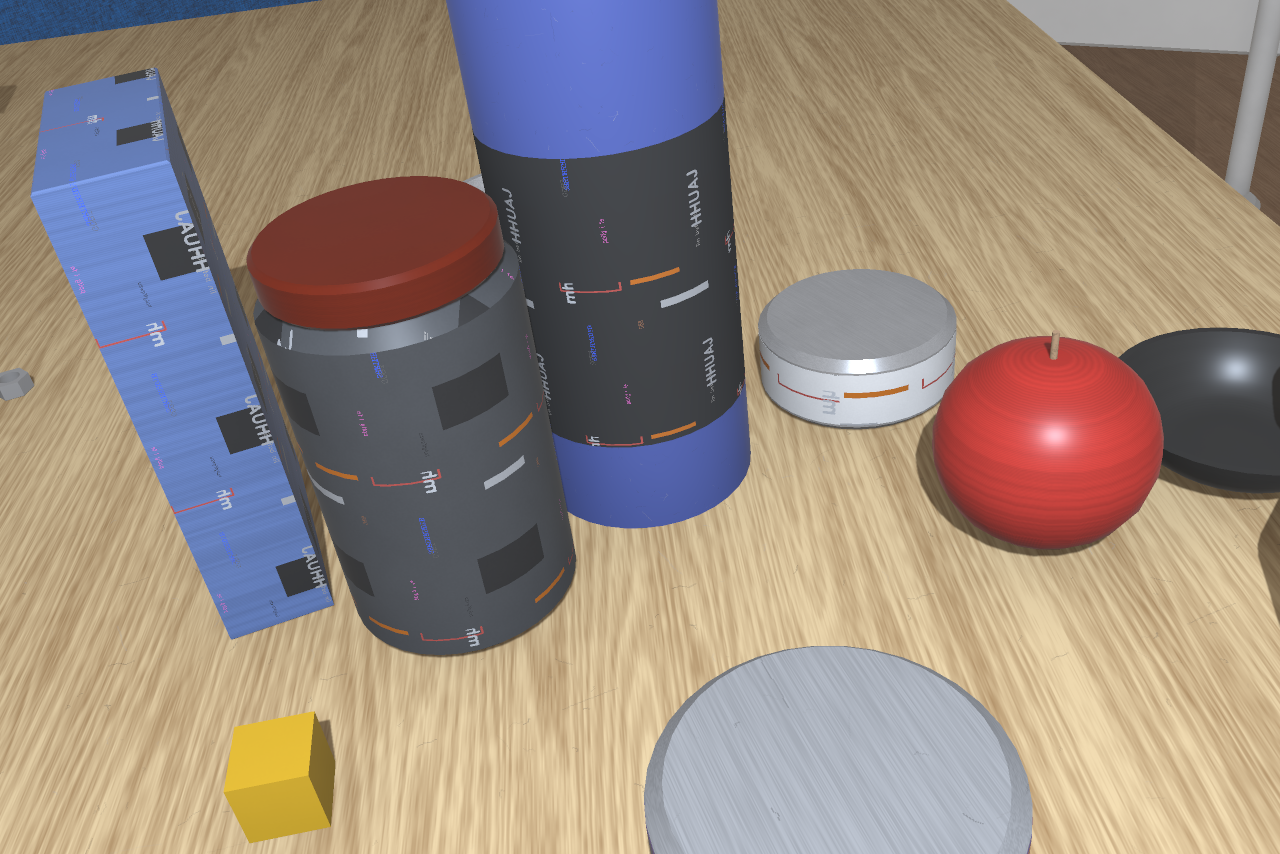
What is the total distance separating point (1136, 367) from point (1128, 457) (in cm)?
10.5

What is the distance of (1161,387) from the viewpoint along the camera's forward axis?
47.5 centimetres

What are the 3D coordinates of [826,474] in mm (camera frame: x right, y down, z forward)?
(76, 19, 473)

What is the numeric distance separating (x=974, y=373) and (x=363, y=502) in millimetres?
212

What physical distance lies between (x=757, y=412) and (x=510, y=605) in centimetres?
16.2

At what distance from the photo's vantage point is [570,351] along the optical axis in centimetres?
41.6

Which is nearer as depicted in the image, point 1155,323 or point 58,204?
point 58,204

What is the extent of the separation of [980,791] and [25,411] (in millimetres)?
530

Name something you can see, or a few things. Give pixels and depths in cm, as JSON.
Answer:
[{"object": "can", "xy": [857, 348], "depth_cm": 48.1}, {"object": "cube", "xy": [280, 777], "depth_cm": 34.7}]

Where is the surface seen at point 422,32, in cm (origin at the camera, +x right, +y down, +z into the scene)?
(-19.6, -35.5, 104.8)

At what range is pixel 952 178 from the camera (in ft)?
2.235

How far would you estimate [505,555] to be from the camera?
391 millimetres

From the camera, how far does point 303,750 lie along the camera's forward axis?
35.4 centimetres

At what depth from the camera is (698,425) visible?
438 millimetres

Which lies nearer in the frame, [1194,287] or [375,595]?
[375,595]

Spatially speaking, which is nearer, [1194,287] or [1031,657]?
[1031,657]

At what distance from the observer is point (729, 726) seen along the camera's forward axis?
23.6 cm

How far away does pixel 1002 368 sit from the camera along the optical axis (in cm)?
39.8
